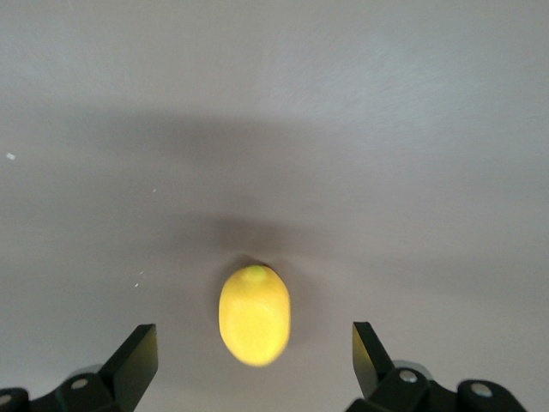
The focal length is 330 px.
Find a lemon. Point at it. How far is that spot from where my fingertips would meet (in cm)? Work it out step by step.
Where the fingertips would meet: at (254, 328), depth ~ 16.4 cm
Lemon: at (254, 316), depth ~ 26.0 cm
Forward = object depth - fingertip depth = 26.0 - 16.4 = 9.6 cm
Right of the fingertips ~ -0.7 cm
Down from the fingertips ~ 2.6 cm
Total distance = sqrt(forward**2 + right**2 + down**2) = sqrt(9.6**2 + (-0.7)**2 + 2.6**2) = 10.0 cm
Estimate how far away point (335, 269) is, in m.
0.296
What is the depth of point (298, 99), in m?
0.259
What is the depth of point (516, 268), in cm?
28.5
